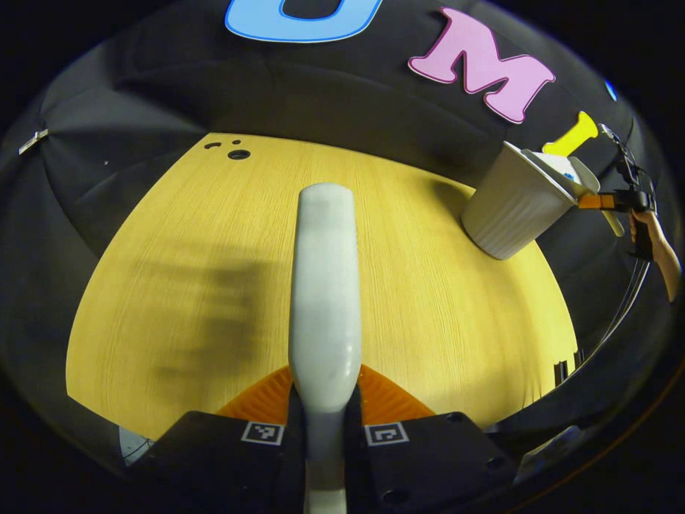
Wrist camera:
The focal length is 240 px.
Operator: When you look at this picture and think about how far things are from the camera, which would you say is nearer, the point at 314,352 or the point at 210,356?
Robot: The point at 314,352 is nearer.
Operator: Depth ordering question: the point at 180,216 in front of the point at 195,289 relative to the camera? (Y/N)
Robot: N
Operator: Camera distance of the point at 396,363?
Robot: Roughly 27.1 centimeters from the viewpoint.
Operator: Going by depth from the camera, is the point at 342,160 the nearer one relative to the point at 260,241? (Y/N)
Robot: N
